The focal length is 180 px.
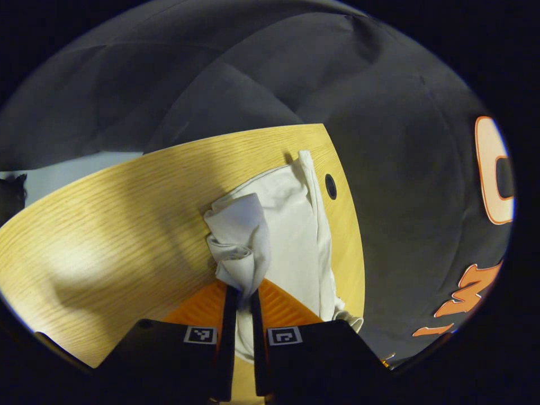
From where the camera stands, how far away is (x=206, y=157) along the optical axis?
0.459 ft

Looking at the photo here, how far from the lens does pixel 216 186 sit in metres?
0.14

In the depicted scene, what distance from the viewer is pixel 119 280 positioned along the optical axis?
0.07 metres

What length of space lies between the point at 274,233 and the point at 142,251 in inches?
4.41

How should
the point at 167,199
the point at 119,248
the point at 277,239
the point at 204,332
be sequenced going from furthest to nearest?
the point at 277,239, the point at 167,199, the point at 119,248, the point at 204,332

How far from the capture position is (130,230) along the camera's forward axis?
84 mm

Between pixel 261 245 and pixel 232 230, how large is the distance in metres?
0.02

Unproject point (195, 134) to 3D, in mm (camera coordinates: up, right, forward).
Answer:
(204, -188, 409)

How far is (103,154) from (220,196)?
53.8cm

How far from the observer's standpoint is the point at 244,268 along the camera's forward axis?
0.358 feet

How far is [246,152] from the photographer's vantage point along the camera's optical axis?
0.594ft

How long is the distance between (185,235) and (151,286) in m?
0.05

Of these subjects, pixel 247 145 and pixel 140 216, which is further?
pixel 247 145

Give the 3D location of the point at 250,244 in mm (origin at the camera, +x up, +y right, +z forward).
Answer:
(-34, -14, 124)

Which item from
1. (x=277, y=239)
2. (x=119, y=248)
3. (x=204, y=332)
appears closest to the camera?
(x=204, y=332)

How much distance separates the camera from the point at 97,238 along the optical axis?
65 millimetres

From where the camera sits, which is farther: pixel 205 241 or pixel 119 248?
pixel 205 241

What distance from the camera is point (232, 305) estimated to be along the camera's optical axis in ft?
0.29

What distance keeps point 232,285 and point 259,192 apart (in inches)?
3.88

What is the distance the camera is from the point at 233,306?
0.285 feet

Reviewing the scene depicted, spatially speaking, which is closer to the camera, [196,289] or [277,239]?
[196,289]

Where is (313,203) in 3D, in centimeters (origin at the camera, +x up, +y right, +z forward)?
(-0.1, 5.2, 21.1)

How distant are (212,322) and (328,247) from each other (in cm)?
18.3
